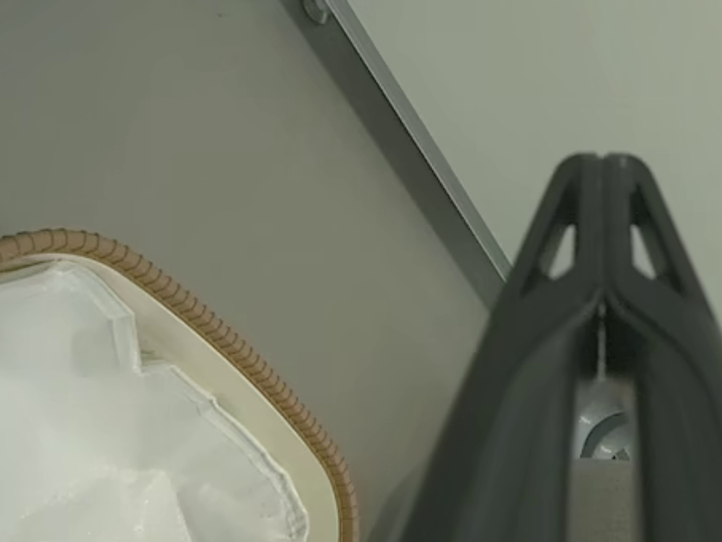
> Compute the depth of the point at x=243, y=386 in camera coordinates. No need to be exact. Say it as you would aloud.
Forty-nine centimetres.
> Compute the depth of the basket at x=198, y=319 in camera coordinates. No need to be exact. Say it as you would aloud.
Forty-six centimetres.
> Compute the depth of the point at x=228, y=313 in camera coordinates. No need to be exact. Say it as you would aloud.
Sixty-six centimetres.
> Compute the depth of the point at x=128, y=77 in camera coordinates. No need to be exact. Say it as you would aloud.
Sixty-one centimetres.
